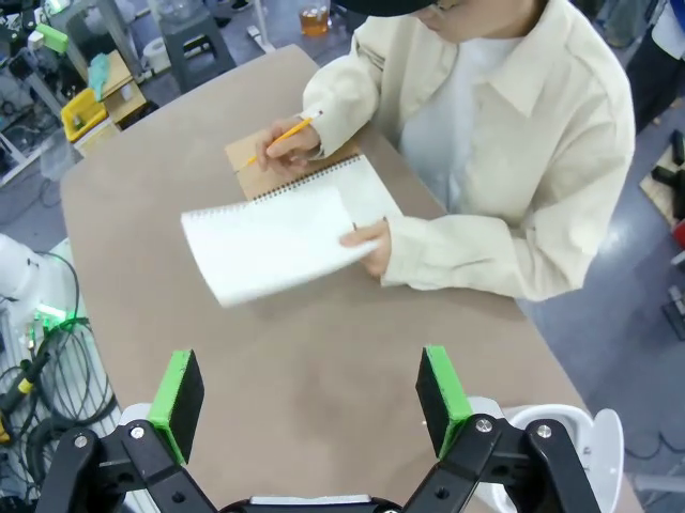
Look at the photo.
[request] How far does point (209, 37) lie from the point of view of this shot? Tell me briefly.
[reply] Point (209, 37) sits 167.6cm from the camera.
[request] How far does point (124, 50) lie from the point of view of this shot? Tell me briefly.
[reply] Point (124, 50) sits 166.2cm from the camera.
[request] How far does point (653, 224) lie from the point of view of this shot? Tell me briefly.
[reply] Point (653, 224) sits 152.4cm from the camera.
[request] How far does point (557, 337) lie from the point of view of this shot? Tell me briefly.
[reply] Point (557, 337) sits 137.1cm from the camera.
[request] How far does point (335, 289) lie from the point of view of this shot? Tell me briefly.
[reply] Point (335, 289) sits 55.4cm from the camera.
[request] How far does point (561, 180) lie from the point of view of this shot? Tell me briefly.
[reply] Point (561, 180) sits 43.2cm from the camera.
